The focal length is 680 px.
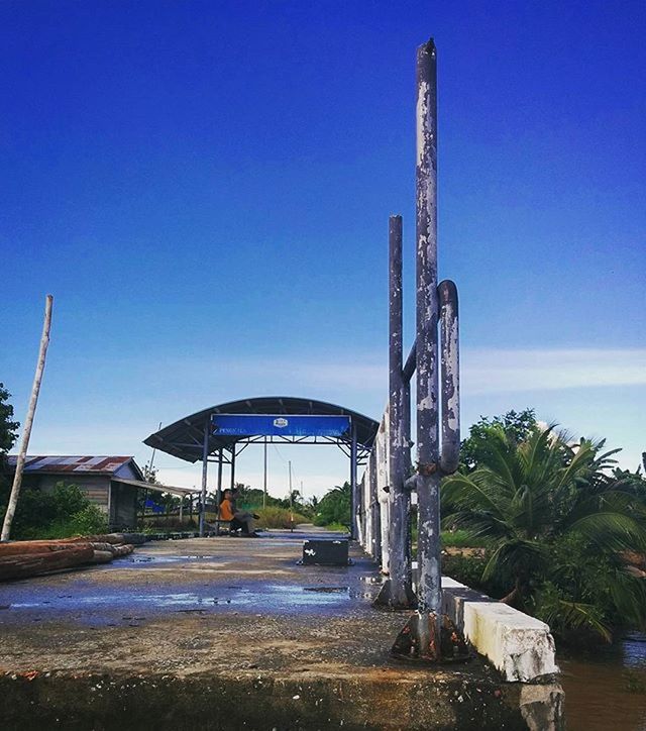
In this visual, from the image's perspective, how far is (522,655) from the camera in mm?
2764

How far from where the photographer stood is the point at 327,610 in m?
4.68

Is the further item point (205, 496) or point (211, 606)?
point (205, 496)

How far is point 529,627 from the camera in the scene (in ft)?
9.25

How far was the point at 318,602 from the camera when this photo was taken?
5.16m

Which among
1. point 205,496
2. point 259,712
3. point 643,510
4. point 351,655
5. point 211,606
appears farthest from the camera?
point 205,496

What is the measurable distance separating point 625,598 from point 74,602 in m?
9.77

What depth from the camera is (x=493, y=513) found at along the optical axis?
42.7 ft

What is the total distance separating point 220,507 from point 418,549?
17.8 metres

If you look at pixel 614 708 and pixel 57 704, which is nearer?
pixel 57 704

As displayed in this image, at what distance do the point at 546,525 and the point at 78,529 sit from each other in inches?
618

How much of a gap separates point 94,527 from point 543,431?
15.8 meters

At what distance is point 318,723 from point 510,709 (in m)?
0.75

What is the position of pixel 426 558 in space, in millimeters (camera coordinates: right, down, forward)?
(501, 937, 3307)

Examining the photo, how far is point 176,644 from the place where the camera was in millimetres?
3355

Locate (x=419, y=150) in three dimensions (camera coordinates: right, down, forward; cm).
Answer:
(52, -115, 366)

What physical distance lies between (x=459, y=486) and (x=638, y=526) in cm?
313

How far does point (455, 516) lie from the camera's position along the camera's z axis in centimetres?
1348

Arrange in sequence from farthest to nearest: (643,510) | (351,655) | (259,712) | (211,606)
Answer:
(643,510), (211,606), (351,655), (259,712)

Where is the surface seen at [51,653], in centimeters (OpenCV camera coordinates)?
(-125, 133, 314)

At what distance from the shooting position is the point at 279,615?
440 cm

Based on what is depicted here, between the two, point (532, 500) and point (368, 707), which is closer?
point (368, 707)

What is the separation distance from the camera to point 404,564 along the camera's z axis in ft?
16.0
